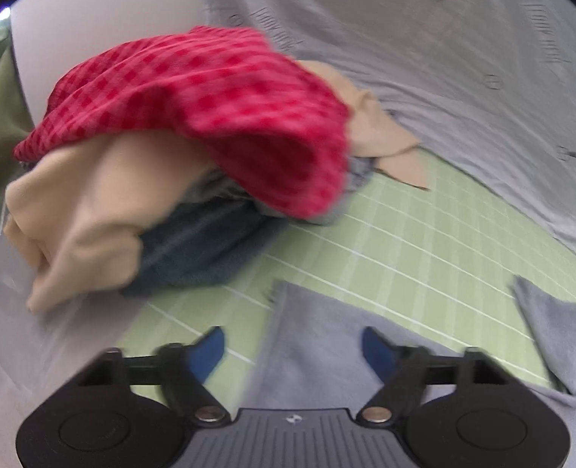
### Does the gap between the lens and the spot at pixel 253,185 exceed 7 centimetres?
Yes

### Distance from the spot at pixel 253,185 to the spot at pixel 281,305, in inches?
About 4.1 inches

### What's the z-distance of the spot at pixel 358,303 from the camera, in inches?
About 9.1 inches

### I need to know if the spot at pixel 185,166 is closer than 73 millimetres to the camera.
No

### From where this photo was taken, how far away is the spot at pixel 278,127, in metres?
About 0.121 metres

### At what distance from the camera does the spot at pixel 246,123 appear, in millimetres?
About 120 millimetres

